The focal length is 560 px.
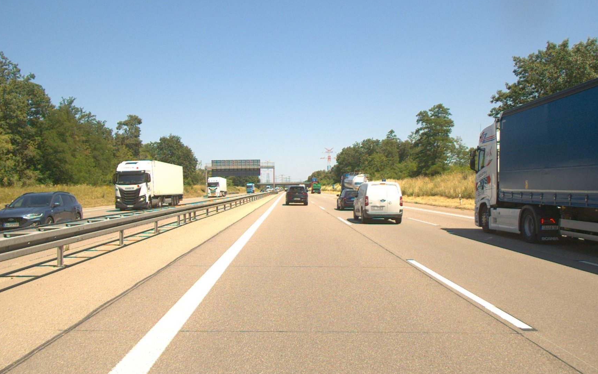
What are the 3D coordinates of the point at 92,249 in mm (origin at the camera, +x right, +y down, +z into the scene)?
(-5095, 1472, 13864)

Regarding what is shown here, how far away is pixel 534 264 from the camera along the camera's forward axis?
11.6 m

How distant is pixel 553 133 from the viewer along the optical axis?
15.1 metres

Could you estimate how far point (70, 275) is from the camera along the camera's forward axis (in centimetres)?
982

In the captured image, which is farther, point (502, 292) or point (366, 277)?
point (366, 277)

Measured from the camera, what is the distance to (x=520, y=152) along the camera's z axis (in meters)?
17.2

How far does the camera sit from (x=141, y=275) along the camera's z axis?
9.71 metres

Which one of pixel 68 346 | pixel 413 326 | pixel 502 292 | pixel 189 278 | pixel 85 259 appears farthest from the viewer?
pixel 85 259

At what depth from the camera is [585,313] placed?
6987mm

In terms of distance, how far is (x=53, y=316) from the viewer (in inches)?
265

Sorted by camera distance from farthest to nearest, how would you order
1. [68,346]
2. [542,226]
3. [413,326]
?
[542,226] > [413,326] > [68,346]

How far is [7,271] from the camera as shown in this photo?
10.3 metres

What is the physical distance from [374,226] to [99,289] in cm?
1537

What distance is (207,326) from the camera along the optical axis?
20.3 feet

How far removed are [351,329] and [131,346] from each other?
2.28 m

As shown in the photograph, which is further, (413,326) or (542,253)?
(542,253)

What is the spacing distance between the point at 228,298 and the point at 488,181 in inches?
577

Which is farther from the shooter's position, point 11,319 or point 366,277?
point 366,277

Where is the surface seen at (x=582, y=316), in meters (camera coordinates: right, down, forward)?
(3.46, 1.51, 6.81)

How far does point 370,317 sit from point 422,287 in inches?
92.5

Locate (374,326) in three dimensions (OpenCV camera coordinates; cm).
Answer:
(84, 148, 623)

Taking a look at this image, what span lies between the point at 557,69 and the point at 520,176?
136 ft

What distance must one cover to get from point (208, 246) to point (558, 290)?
8.74 metres
